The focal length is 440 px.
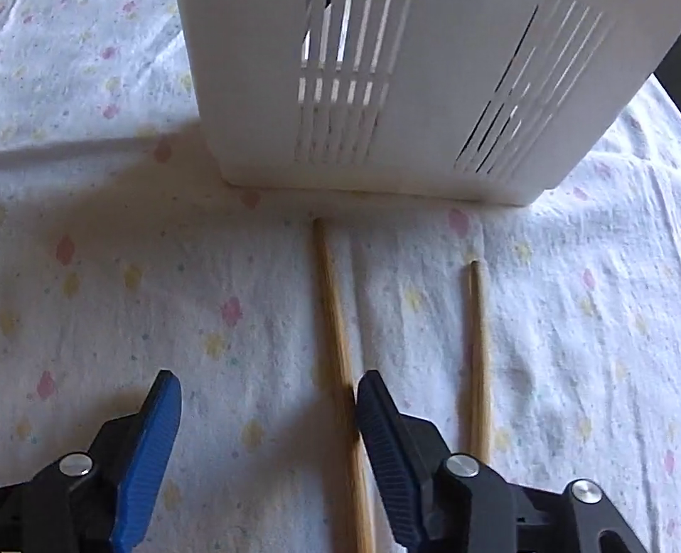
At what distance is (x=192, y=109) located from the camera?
167 millimetres

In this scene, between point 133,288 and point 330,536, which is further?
point 133,288

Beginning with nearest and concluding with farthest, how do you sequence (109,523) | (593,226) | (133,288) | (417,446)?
(109,523) → (417,446) → (133,288) → (593,226)

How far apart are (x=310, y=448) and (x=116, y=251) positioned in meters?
0.093

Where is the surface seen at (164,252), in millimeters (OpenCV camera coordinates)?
(-59, -8, 140)

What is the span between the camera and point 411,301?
146 millimetres

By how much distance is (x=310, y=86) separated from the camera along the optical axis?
0.108m

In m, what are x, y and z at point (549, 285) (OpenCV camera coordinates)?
(0.083, 0.003, 0.159)

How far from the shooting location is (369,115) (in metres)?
0.119

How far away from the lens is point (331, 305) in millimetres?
141

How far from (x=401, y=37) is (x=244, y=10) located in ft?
0.122

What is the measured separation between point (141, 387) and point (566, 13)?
0.157 m

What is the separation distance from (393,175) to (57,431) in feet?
0.461

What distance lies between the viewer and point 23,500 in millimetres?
58

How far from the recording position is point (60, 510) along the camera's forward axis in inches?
2.34

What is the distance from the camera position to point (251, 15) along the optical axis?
8.6 centimetres

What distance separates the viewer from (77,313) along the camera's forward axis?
0.127 metres

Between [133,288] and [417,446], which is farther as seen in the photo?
[133,288]

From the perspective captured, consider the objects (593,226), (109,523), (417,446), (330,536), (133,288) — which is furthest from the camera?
(593,226)

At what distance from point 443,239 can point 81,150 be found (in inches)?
5.80

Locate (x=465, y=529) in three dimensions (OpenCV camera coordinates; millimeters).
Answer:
(22, 41, 62)

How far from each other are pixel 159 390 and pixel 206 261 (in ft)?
0.160
